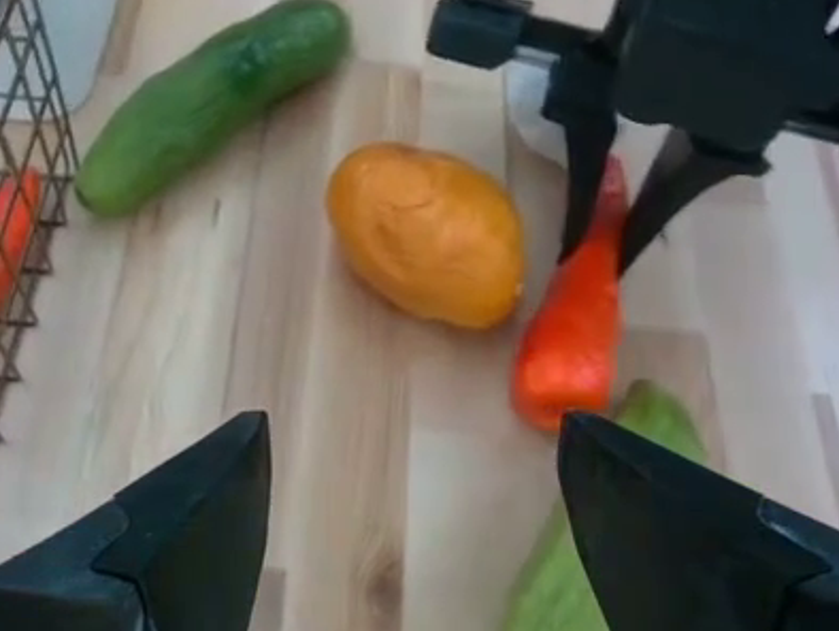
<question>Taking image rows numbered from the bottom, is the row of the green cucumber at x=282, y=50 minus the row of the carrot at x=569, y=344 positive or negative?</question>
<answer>Positive.</answer>
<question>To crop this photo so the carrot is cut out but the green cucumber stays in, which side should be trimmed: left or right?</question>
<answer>Right.</answer>
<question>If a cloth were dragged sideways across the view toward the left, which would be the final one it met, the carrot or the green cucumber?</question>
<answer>The green cucumber.</answer>
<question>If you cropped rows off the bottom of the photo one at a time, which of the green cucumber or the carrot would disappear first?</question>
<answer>The carrot.</answer>
